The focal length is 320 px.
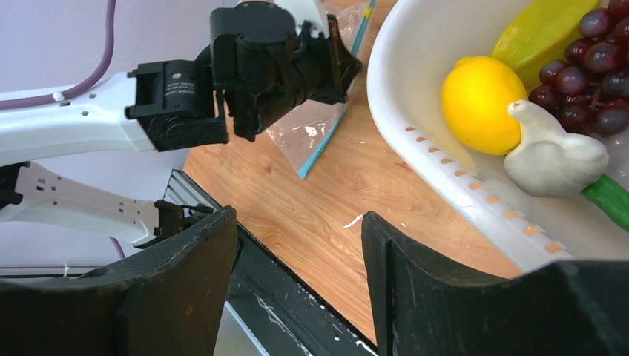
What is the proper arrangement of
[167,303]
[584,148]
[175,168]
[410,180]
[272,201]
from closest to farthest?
[167,303] → [584,148] → [410,180] → [272,201] → [175,168]

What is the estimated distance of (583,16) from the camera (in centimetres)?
24.2

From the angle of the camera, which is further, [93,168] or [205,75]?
[93,168]

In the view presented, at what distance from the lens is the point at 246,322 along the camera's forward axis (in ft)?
1.697

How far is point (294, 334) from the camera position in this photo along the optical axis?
44.3 centimetres

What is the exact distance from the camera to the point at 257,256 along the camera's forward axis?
53.1 centimetres

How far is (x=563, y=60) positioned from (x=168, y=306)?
32.5 cm

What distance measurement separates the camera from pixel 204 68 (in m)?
0.308

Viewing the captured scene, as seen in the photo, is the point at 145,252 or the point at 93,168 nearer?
the point at 145,252

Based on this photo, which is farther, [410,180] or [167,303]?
[410,180]

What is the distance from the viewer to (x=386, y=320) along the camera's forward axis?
0.095 m

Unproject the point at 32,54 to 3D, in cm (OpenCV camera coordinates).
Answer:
(-53.3, -23.2, 60.2)

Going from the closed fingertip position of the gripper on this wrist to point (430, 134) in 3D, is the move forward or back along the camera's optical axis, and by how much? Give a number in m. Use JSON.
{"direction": "forward", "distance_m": 0.101}

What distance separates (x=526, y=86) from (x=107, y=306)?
12.67 inches

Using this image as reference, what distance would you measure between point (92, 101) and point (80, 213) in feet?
0.689

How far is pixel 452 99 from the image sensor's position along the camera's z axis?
0.265 m

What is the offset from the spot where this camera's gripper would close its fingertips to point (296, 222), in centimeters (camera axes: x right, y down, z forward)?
(-1.7, 5.3, 33.7)

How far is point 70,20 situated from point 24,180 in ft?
1.418

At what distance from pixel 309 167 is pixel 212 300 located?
37.9cm

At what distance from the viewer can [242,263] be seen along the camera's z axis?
1.829 feet

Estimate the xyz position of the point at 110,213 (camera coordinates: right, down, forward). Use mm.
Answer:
(-284, 53, 445)

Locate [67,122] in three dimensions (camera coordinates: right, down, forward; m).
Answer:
(-0.212, -0.046, 0.273)

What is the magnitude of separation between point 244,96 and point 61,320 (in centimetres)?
25.9

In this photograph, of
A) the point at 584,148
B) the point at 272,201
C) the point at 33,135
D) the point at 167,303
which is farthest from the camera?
the point at 272,201

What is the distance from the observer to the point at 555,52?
0.253 meters

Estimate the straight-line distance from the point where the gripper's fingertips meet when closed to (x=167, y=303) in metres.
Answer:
0.078

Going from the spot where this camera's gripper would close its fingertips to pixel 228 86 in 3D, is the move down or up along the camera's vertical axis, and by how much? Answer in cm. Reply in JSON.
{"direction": "up", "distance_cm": 9.7}
